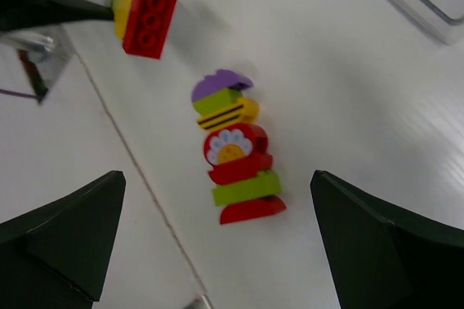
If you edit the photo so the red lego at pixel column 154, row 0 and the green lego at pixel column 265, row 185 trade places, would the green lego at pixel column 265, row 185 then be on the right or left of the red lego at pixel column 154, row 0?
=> left
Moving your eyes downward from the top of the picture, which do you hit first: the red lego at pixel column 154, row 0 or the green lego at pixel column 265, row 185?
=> the red lego
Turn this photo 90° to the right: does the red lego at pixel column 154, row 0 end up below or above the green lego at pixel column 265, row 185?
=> above
